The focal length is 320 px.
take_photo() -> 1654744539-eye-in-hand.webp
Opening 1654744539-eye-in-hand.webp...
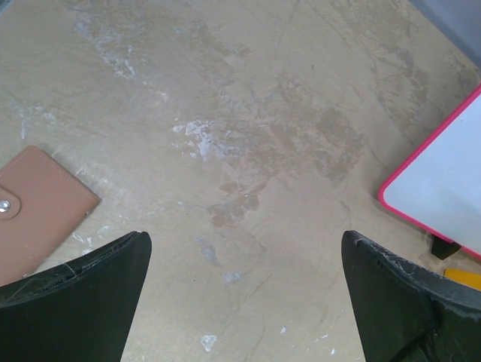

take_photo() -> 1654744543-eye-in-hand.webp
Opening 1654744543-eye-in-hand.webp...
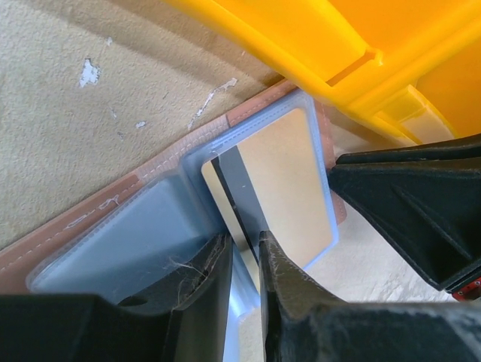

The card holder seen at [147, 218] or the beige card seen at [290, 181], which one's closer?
Pretty sure it's the card holder.

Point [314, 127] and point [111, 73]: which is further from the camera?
Point [314, 127].

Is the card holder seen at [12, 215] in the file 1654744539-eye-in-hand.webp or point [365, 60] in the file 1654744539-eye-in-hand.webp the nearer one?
The card holder seen at [12, 215] in the file 1654744539-eye-in-hand.webp, I think.

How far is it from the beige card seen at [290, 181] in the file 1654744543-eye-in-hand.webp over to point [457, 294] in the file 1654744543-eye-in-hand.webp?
9.7 cm

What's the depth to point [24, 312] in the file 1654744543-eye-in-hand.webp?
3.3 cm.

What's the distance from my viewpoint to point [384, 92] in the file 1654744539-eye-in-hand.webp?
Approximately 42.2 cm.

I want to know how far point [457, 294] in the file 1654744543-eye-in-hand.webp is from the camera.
About 14.8 cm from the camera.

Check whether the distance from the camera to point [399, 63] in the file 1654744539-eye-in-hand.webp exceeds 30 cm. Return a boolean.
True

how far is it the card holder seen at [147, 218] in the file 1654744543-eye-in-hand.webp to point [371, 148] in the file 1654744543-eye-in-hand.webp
16.0 cm

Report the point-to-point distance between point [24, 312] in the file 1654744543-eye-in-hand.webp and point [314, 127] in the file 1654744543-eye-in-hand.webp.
Approximately 14.8 cm.

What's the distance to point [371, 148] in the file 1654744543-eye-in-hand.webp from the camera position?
Close to 21.7 cm.

